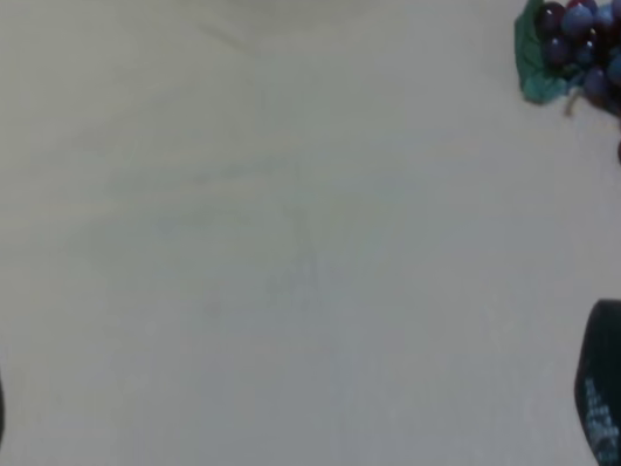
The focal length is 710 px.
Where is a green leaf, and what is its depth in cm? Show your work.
Position in the image: (542, 86)
Opposite edges: (526, 3), (548, 102)
Span in pixels = √((548 - 526)² + (102 - 3)²) = 101 px
Physical span ≈ 6.3 cm
Distance = focal length · physical span / span in pixels = 710 · 6.3 / 101 = 44.3 cm
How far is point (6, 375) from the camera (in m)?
0.349
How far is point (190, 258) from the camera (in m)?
0.385
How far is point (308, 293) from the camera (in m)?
0.377
